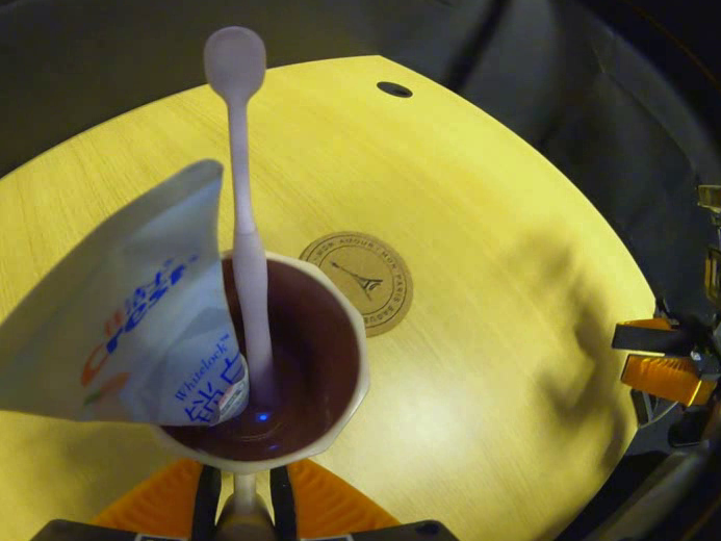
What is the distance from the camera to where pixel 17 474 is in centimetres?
9.7

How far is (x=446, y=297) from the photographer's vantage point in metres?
0.284

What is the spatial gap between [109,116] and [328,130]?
26.1 cm

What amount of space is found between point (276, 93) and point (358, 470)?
1.546 ft

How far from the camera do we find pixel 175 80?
0.982 ft

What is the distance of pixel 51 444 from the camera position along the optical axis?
0.126m

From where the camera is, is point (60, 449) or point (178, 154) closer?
point (60, 449)

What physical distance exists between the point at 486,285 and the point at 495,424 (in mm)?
140

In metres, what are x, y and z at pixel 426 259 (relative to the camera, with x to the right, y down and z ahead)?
(0.059, -0.012, 0.296)

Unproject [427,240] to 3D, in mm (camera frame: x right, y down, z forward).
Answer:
(63, -32, 308)

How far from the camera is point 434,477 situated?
0.207 m

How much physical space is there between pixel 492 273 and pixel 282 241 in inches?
8.01

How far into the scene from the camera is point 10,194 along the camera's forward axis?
0.204m

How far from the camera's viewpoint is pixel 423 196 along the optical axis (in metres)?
0.338

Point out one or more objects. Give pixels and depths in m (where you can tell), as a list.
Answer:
- round coaster [359, 282]: 0.263 m
- cup [312, 359]
- wooden desktop [498, 234]: 0.344 m
- toothpaste [125, 324]
- toothbrush [241, 183]

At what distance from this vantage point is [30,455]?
11.3 cm

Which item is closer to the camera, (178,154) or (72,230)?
(72,230)

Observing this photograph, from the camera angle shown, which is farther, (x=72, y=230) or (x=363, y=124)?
(x=363, y=124)
